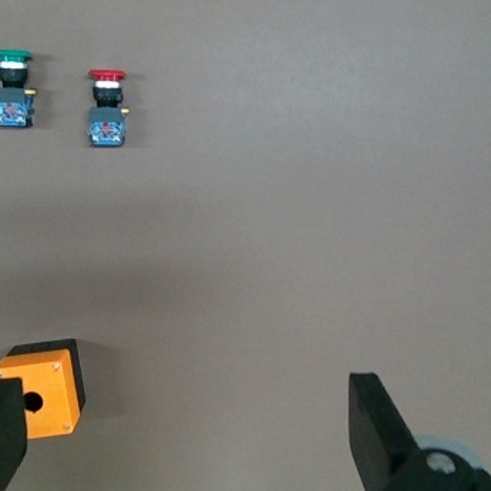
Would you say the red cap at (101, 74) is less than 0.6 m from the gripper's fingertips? Yes.
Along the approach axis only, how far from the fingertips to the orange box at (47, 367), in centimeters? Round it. 38 cm.
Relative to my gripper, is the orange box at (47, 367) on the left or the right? Left.
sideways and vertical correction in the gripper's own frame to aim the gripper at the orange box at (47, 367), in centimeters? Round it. 16 cm left / 17 cm down.
